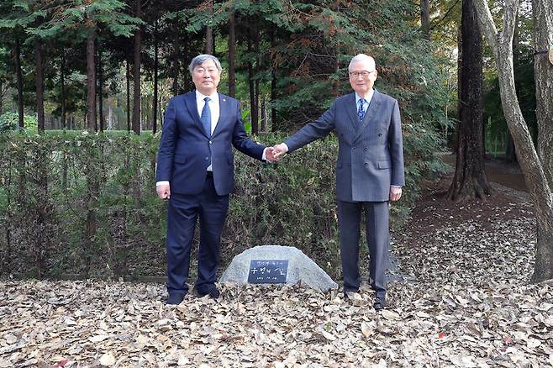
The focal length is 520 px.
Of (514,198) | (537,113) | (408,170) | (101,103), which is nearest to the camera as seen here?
(537,113)

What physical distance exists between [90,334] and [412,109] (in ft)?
22.4

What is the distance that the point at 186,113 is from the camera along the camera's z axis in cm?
423

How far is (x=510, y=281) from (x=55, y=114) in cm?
2117

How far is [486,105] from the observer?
80.6ft

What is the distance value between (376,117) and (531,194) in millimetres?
2131

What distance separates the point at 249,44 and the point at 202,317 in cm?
1047

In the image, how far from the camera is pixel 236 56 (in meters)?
14.9

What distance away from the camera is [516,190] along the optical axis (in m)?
15.7

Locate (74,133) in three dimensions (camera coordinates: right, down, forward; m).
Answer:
(-2.23, -0.56, 5.71)

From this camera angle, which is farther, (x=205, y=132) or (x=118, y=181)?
(x=118, y=181)

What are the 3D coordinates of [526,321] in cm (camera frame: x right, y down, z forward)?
(188, 103, 388)

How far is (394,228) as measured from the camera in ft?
22.3

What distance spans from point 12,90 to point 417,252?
24328 mm

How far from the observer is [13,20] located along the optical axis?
10.4m

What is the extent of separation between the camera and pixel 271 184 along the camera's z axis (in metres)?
5.63

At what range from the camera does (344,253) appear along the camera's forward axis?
4.48 meters

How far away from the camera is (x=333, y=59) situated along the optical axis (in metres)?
9.19

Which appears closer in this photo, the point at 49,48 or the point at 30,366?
the point at 30,366

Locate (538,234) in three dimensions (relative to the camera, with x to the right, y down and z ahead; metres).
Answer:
(2.69, 0.52, 5.31)

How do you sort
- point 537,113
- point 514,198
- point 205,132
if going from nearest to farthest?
point 205,132 < point 537,113 < point 514,198

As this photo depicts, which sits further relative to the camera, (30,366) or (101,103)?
(101,103)

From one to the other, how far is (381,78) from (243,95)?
497 inches
